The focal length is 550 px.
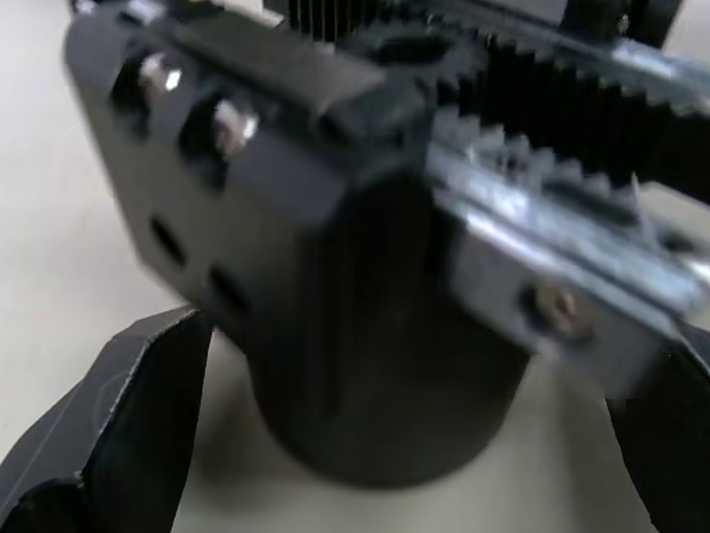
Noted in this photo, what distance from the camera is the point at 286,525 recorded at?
0.082m

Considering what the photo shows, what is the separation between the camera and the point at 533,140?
0.221 ft

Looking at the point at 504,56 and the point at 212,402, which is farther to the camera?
the point at 212,402

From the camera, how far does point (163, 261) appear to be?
69 millimetres

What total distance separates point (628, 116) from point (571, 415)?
0.186ft

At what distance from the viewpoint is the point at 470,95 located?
6.1 centimetres

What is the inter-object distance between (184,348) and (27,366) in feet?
0.115

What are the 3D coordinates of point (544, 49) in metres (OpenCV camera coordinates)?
(0.021, -0.025, 0.062)

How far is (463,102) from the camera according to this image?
6.1cm

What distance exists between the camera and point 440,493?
0.283 ft

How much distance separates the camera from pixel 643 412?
7.7 centimetres

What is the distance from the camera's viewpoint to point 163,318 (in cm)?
8.3

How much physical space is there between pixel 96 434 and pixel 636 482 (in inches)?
2.95

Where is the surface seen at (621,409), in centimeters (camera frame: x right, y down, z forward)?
(4.1, 2.2, 8.2)

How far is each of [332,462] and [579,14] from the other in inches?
2.75

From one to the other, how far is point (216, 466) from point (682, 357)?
0.071 m

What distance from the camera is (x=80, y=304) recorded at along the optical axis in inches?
4.02

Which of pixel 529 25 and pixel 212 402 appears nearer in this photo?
pixel 529 25

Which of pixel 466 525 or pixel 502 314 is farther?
pixel 466 525

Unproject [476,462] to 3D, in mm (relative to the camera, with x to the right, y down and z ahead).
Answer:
(20, 33, 90)

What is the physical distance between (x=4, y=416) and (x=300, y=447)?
51 millimetres
